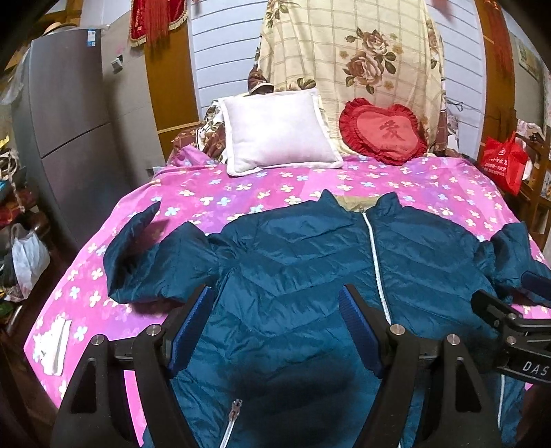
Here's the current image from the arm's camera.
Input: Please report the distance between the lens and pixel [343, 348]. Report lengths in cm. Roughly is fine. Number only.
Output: 21
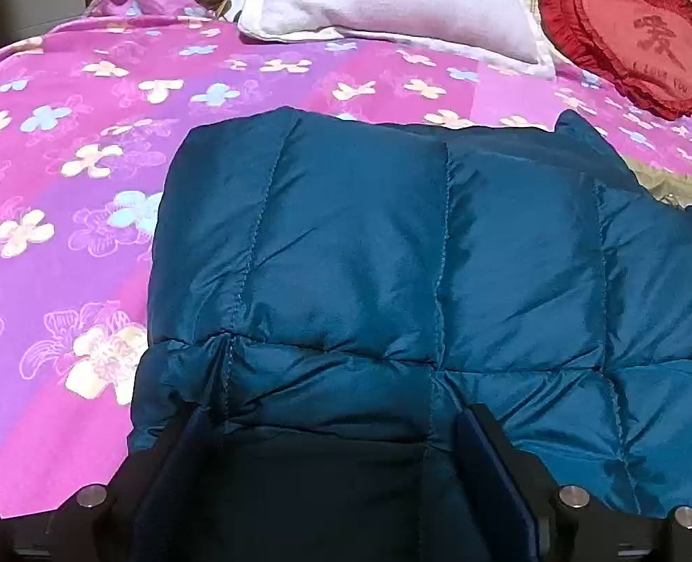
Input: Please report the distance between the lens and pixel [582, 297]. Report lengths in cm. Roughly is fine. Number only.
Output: 12
